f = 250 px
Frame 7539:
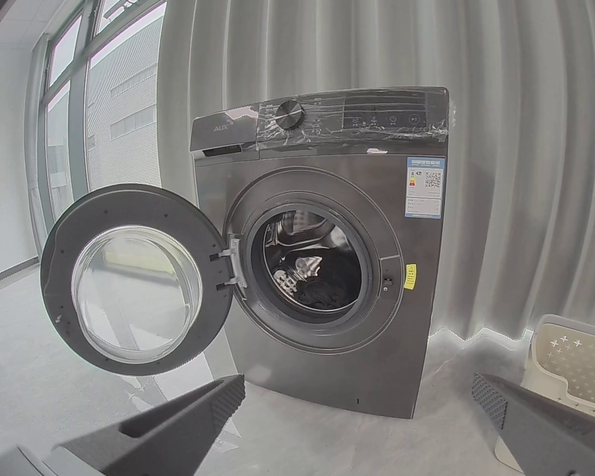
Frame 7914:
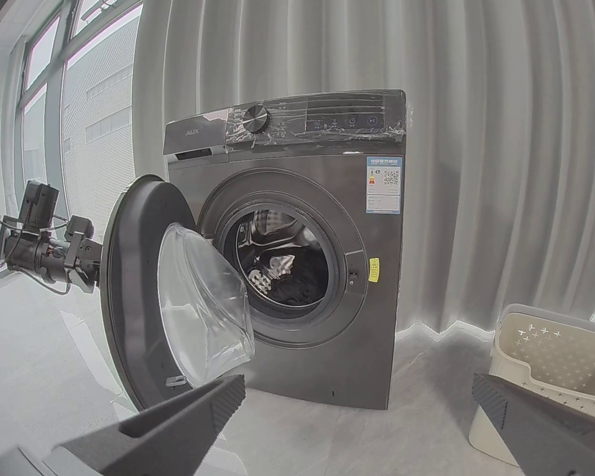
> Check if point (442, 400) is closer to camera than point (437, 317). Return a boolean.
True
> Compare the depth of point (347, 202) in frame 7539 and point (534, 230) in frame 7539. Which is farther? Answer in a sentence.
Of the pair point (347, 202) in frame 7539 and point (534, 230) in frame 7539, the one farther out is point (534, 230) in frame 7539.
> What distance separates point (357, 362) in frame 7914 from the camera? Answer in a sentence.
The distance between the camera and point (357, 362) in frame 7914 comes out to 57.6 centimetres.
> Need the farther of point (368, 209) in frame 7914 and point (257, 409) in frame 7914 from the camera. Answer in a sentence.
When point (368, 209) in frame 7914 and point (257, 409) in frame 7914 are compared by camera distance, the farther is point (257, 409) in frame 7914.
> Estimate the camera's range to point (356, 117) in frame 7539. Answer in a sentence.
Measured from the camera, point (356, 117) in frame 7539 is 41.2 centimetres away.
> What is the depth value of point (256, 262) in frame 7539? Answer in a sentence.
The range from the camera to point (256, 262) in frame 7539 is 63.3 centimetres.
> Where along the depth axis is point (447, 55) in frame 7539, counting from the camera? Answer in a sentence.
The z-distance from the camera to point (447, 55) in frame 7539 is 60.4 centimetres.
